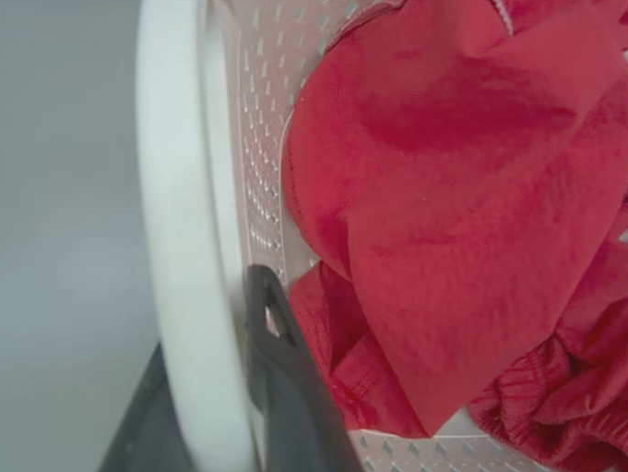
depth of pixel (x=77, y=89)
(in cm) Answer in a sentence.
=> Pixel (x=77, y=89) sits about 34cm away.
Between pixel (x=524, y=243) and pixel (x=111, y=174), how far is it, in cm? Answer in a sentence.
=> That's roughly 27cm.
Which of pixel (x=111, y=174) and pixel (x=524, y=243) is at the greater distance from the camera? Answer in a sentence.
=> I'd go with pixel (x=111, y=174).
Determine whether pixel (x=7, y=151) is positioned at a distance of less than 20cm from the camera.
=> Nope
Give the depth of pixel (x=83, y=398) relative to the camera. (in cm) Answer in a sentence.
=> I'd estimate 30cm.
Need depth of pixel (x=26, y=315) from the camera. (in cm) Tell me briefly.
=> Close to 31cm.
